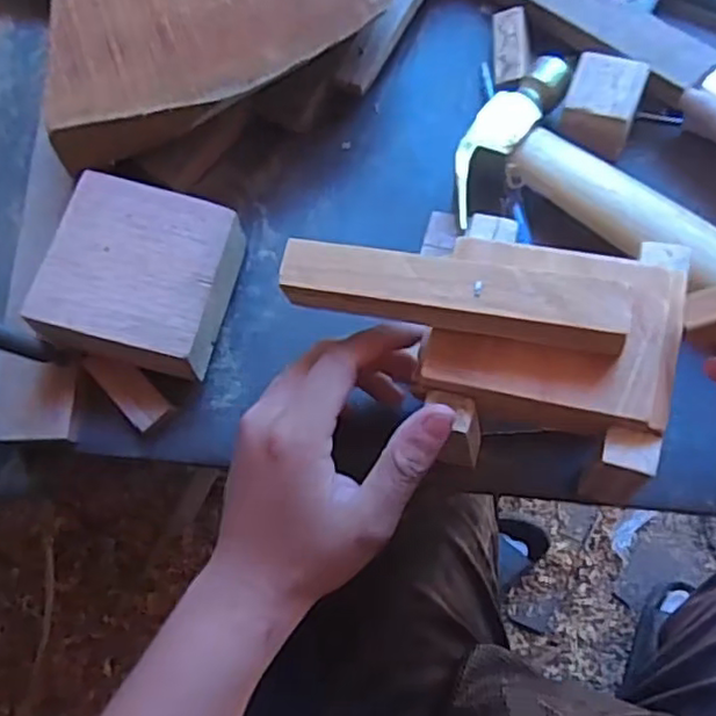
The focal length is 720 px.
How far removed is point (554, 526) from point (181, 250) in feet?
2.63

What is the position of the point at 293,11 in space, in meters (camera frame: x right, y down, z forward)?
(-0.033, -0.184, 0.409)

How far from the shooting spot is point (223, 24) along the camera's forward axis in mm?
413

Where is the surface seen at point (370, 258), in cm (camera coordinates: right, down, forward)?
(0.7, -4.1, 31.0)

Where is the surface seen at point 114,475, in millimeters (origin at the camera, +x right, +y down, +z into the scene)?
(-353, 176, 1070)

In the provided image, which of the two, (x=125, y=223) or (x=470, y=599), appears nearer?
(x=125, y=223)

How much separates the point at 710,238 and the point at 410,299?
0.17m

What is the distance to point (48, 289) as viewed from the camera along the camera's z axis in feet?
1.25

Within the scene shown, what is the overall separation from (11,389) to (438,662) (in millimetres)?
326

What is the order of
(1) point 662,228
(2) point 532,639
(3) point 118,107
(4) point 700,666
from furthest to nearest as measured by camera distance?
1. (2) point 532,639
2. (4) point 700,666
3. (3) point 118,107
4. (1) point 662,228

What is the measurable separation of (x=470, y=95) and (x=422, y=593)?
1.093 ft

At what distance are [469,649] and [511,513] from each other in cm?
51.4

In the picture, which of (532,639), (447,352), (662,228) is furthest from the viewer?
(532,639)

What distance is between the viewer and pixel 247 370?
40.9 centimetres

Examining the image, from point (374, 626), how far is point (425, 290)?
0.921 ft

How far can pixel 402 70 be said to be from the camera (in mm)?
460

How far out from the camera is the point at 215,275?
0.39 metres

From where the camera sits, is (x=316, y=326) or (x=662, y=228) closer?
(x=662, y=228)

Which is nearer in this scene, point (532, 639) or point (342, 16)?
point (342, 16)

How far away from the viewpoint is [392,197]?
1.409ft

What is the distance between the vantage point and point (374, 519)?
0.998 ft

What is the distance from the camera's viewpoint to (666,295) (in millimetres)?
299

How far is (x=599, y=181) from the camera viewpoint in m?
0.38
